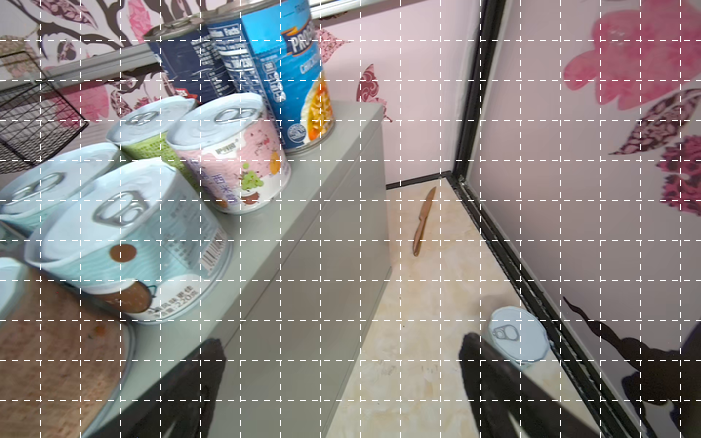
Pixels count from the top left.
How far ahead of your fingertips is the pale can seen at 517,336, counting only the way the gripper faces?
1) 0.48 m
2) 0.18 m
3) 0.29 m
2)
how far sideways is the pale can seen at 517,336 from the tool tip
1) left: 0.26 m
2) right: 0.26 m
2)
